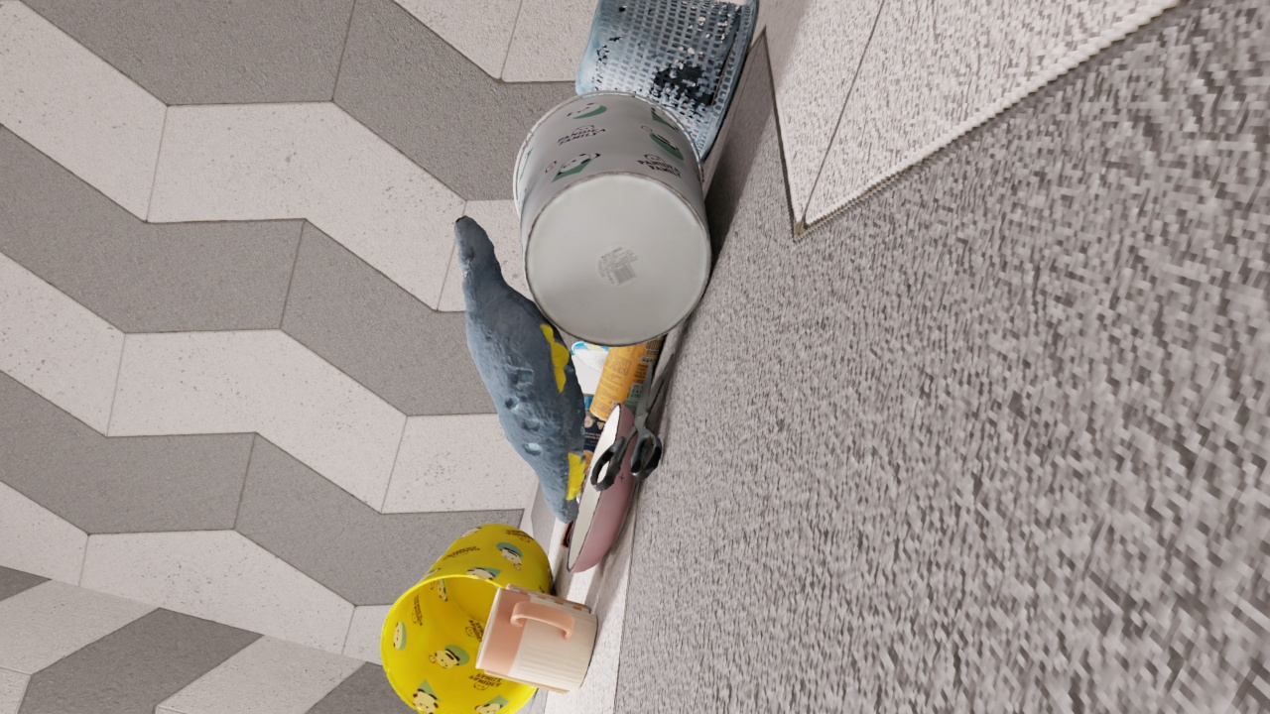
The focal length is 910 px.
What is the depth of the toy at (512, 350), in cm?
94.4
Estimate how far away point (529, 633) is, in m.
0.879
